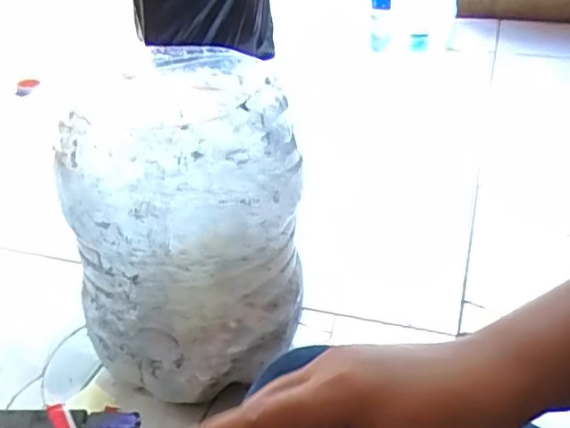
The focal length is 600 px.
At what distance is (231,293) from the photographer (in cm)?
57.6

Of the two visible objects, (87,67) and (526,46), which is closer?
(87,67)

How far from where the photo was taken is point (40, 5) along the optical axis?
1.599 metres

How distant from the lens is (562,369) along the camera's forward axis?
277 mm

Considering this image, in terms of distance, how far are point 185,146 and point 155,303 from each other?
0.537 ft

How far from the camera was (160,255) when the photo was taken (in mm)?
524

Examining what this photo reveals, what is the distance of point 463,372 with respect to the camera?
25.5 centimetres

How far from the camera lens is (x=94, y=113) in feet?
2.231

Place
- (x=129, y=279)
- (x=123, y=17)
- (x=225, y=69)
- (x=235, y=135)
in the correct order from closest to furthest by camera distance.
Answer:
(x=235, y=135) → (x=129, y=279) → (x=225, y=69) → (x=123, y=17)

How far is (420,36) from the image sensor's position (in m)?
2.004

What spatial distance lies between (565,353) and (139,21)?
146.4 centimetres

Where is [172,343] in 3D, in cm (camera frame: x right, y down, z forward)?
(-10.9, 12.6, 58.5)

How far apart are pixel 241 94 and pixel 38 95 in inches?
47.38

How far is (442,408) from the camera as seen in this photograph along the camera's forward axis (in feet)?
0.805

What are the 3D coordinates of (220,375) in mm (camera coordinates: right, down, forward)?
(-65, 162, 602)

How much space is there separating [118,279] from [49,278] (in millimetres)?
360

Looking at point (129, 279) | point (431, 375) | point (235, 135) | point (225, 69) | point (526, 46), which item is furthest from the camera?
point (526, 46)

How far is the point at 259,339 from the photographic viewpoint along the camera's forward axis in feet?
2.031

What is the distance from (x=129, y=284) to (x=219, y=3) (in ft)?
3.460

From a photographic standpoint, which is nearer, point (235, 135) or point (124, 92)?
point (235, 135)

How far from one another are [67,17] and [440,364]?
1602 millimetres

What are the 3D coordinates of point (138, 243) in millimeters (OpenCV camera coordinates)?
(-126, 25, 517)

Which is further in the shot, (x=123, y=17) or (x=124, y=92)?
(x=123, y=17)
